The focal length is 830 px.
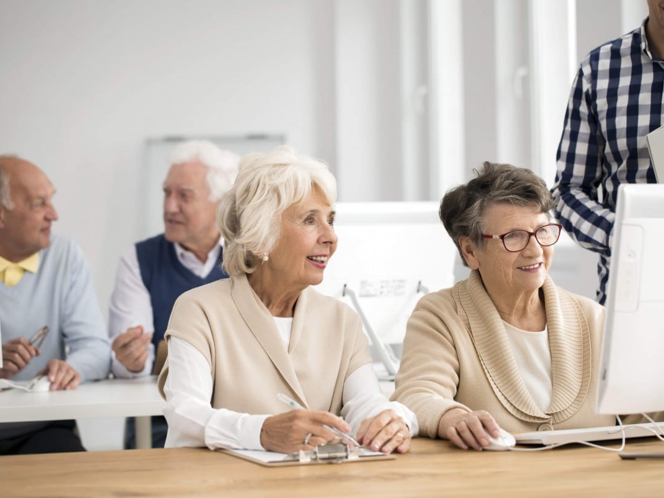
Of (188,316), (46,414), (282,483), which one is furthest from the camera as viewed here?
(46,414)

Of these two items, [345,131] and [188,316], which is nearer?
[188,316]

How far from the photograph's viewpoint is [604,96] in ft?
7.93

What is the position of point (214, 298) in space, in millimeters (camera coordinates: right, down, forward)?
(-269, 114, 1903)

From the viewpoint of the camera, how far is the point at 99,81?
5.82 metres

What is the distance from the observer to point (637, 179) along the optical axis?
7.72ft

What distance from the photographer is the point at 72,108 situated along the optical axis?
580cm

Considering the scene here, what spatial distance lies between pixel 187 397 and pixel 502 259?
791 millimetres

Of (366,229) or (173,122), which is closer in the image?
(366,229)

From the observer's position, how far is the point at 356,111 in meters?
6.00

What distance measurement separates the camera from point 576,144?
247 centimetres

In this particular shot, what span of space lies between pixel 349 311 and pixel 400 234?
656 mm

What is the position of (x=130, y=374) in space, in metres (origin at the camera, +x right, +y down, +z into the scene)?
(-0.75, 0.46, 3.09)

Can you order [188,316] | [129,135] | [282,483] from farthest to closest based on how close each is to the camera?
[129,135]
[188,316]
[282,483]

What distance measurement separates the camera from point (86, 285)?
10.8 feet

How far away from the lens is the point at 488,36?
15.2 feet

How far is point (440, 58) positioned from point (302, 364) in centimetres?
379

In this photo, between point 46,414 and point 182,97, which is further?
point 182,97

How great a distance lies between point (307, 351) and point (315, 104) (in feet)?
14.1

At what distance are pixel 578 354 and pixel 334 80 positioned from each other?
4.42m

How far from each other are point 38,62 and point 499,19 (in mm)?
3239

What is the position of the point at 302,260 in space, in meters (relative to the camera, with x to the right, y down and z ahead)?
(-0.07, 0.03, 1.98)

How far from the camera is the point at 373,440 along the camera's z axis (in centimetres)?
156
